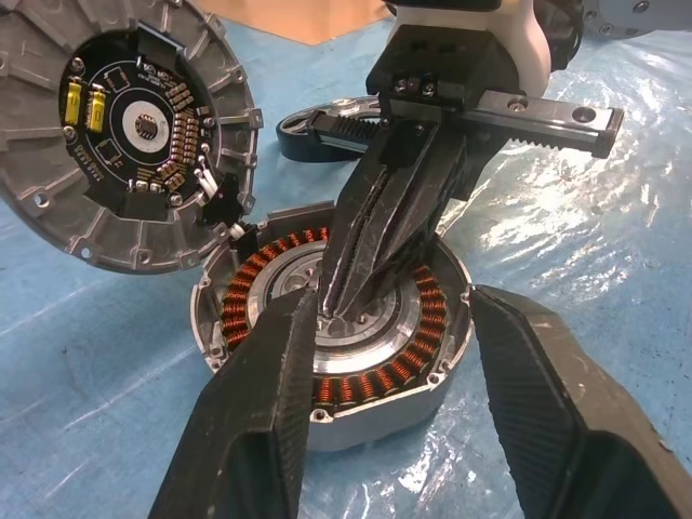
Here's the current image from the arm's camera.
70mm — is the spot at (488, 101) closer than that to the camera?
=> no
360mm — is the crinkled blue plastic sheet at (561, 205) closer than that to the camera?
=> yes
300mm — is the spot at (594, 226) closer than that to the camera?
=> yes
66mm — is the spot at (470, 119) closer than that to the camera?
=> no
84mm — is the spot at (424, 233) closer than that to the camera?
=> no
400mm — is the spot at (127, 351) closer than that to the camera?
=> yes
